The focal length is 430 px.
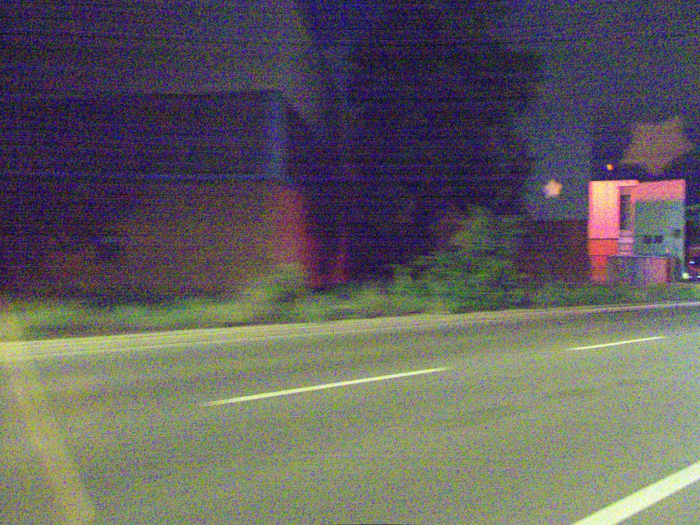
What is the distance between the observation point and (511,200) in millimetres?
22117

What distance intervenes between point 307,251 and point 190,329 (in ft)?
38.8

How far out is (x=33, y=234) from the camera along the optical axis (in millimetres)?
16483

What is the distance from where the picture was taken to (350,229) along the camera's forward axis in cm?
2986

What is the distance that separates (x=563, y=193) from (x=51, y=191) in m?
27.3

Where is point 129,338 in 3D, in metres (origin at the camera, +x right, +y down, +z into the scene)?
(-3.55, 1.19, 7.19)

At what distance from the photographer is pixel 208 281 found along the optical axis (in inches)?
607

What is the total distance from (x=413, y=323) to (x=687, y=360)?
4946 mm

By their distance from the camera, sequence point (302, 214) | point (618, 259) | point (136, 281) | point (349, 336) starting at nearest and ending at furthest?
point (349, 336) < point (136, 281) < point (302, 214) < point (618, 259)

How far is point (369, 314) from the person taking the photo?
1005cm

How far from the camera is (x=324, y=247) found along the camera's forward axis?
908 inches

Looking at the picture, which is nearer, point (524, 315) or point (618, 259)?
point (524, 315)

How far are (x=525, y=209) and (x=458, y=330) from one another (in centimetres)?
1622

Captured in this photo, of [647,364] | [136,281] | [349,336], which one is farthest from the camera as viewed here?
[136,281]

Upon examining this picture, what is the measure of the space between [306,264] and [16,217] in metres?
10.7

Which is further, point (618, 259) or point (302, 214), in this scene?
point (618, 259)

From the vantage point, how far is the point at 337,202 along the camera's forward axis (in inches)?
1173

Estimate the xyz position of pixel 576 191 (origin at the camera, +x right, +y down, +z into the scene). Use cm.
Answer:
(1485, -447, 2743)

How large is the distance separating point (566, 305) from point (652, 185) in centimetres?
4986

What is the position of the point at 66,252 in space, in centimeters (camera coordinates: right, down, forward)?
(-1023, -34, 1625)

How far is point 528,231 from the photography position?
91.8ft

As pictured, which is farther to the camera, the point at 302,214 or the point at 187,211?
the point at 302,214

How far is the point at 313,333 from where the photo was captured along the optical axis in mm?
8299
